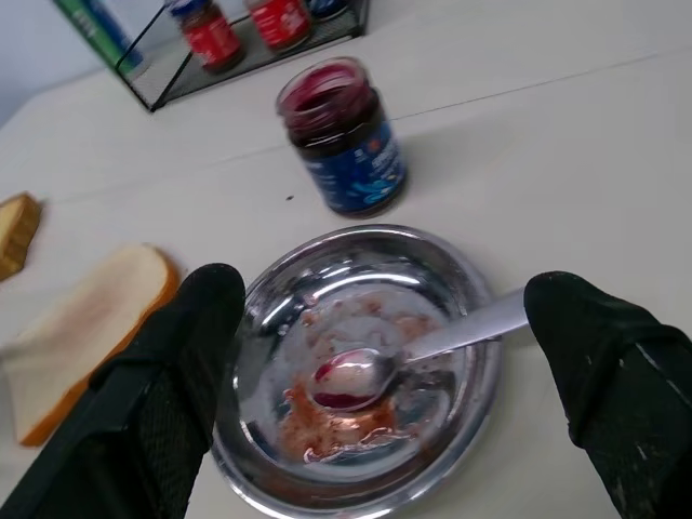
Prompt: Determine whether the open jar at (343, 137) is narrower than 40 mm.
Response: no

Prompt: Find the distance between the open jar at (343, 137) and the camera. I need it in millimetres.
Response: 231 mm

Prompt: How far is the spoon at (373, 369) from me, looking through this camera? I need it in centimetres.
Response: 20.6 cm

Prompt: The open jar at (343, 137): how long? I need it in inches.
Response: 3.7 in

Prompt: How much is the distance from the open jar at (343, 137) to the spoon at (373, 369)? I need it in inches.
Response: 4.8 in

